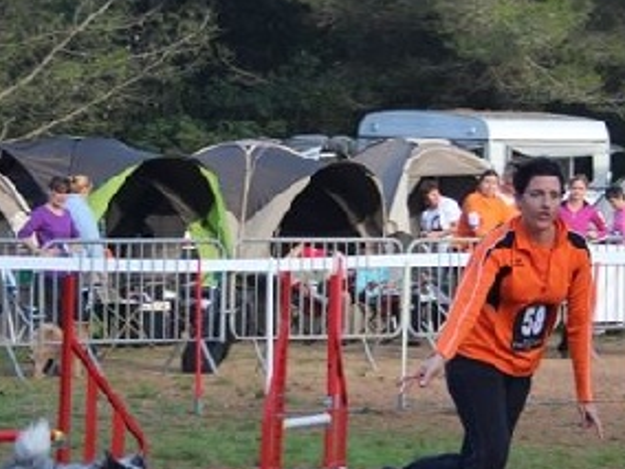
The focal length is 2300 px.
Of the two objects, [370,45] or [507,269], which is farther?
[370,45]

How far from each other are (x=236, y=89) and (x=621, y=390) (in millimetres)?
22721

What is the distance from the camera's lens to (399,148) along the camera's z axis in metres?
26.1

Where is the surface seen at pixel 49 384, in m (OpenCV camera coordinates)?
(-2.02, 1.15, 17.68)

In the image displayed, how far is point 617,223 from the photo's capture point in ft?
72.2

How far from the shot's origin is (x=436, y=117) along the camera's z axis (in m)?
30.3

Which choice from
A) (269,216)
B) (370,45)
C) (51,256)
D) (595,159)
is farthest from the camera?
(370,45)

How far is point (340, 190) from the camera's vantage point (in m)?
24.8

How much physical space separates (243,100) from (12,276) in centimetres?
2148

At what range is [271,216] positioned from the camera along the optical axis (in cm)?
2388

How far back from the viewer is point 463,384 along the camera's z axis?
29.0 ft

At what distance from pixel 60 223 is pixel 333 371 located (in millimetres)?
8358

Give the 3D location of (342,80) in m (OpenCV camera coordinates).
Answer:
(0.51, -2.64, 39.50)

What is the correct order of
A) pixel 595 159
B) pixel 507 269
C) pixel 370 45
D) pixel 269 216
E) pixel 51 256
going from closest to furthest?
pixel 507 269 < pixel 51 256 < pixel 269 216 < pixel 595 159 < pixel 370 45

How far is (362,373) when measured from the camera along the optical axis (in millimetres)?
19115

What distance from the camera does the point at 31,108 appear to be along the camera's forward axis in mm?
34808

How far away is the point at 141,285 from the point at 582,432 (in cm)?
505

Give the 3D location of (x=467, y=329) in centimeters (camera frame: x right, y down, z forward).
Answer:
(59, 36, 874)

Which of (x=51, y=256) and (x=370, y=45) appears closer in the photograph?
(x=51, y=256)

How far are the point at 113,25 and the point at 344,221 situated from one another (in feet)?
38.2

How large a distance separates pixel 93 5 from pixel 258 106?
196 inches

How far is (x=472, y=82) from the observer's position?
37.7m

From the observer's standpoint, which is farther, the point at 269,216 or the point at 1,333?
the point at 269,216
